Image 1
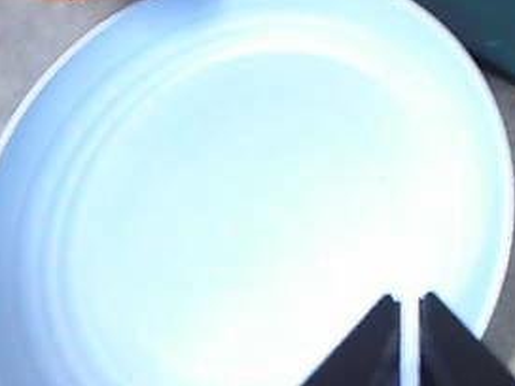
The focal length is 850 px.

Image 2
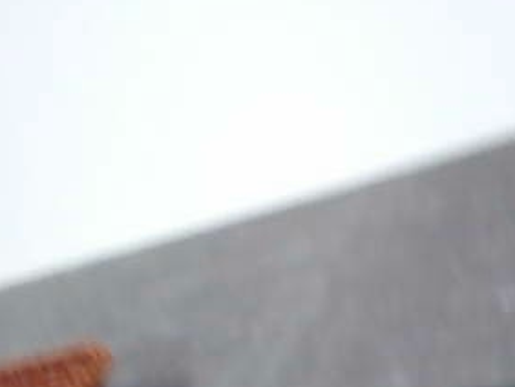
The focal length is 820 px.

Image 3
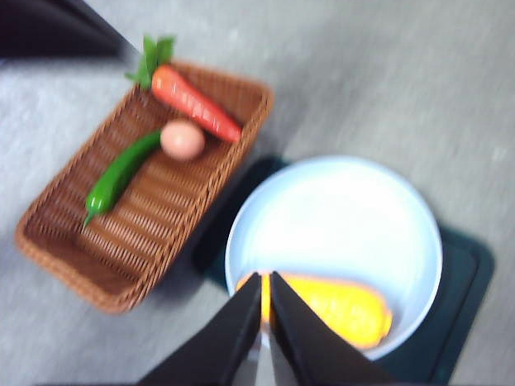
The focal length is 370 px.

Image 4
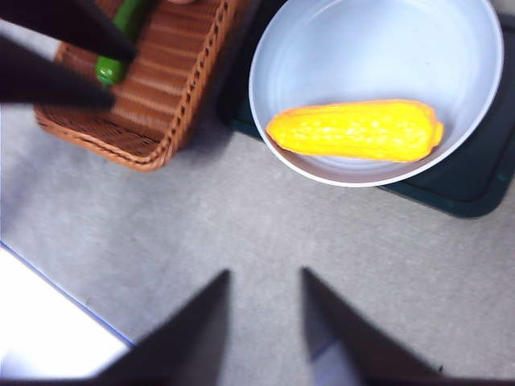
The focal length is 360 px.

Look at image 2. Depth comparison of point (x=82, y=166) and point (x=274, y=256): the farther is point (x=82, y=166).
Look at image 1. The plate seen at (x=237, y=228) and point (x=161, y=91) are 2.8 inches apart.
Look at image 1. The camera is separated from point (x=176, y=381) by 12.3 inches.
